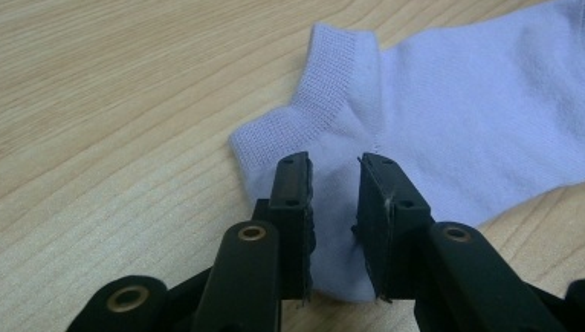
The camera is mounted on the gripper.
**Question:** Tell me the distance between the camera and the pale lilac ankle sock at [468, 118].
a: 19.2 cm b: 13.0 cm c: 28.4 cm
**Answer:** b

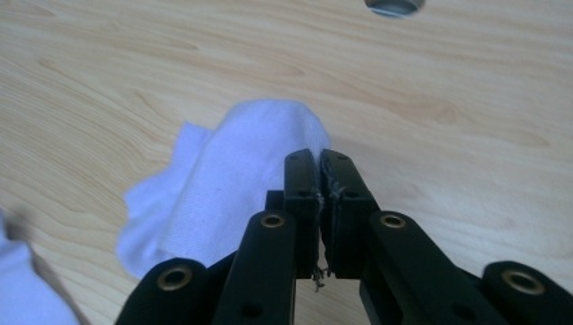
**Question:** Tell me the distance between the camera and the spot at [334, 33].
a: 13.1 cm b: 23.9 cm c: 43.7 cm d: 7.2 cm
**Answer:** b

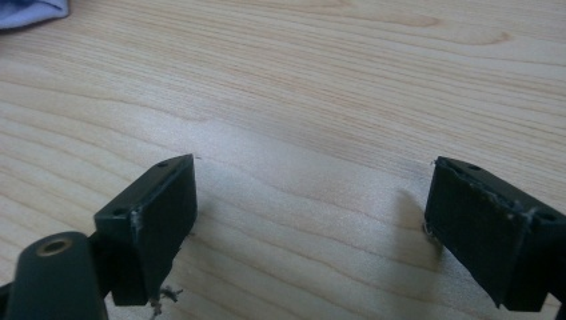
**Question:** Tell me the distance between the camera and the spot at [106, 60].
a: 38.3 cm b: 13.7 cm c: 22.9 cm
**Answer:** b

